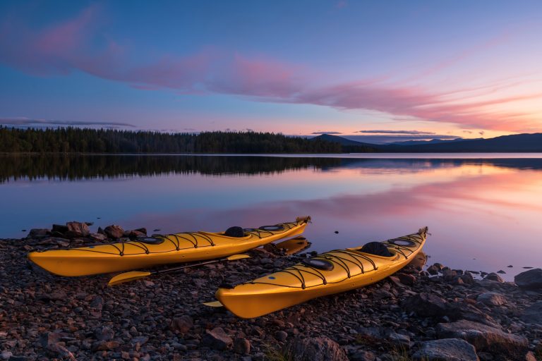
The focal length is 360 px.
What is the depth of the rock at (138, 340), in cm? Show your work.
Endpoints: (131, 340), (148, 340)
Real size ≈ 22.5 cm
Apparent size = 148 − 131 = 17 px
Distance = focal length × real size / apparent size = 360 × 22.5 / 17 = 476.5 cm
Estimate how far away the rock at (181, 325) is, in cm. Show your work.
Endpoints: (169, 324), (193, 324)
Real size ≈ 34.5 cm
Apparent size = 193 − 169 = 24 px
Distance = focal length × real size / apparent size = 360 × 34.5 / 24 = 517.5 cm
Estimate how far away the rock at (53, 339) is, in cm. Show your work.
Endpoints: (40, 341), (62, 342)
Real size ≈ 28.8 cm
Apparent size = √((62 − 40)² + (342 − 341)²) = 22 px
Distance = focal length × real size / apparent size = 360 × 28.8 / 22 = 471.3 cm
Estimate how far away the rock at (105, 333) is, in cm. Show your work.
Endpoints: (93, 333), (114, 333)
Real size ≈ 28.1 cm
Apparent size = 114 − 93 = 21 px
Distance = focal length × real size / apparent size = 360 × 28.1 / 21 = 481.7 cm
